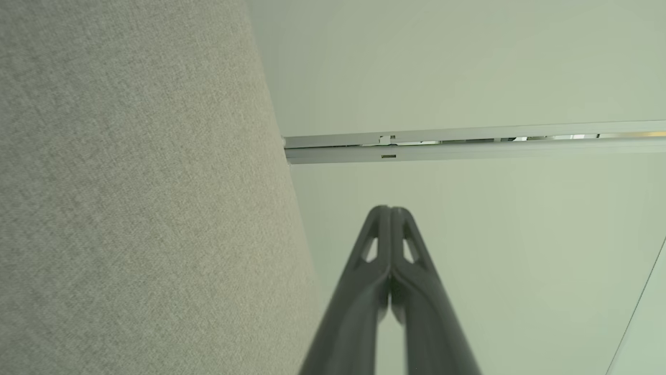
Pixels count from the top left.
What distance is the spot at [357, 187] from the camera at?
Around 88.5 cm
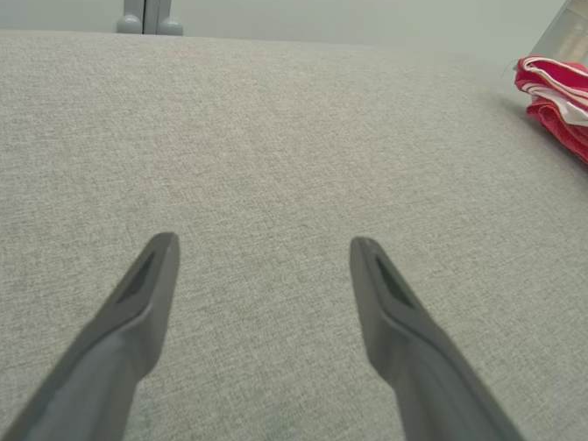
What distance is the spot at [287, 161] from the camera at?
Around 25.4 cm
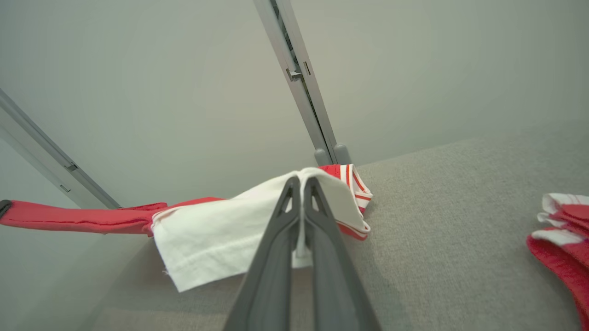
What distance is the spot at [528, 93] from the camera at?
Around 54.0 cm
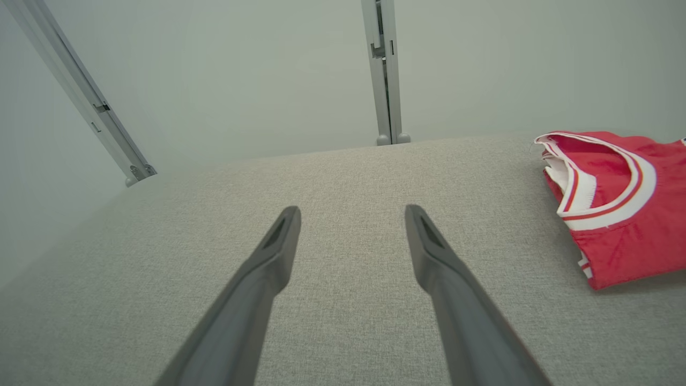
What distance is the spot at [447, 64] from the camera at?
Around 69.7 cm
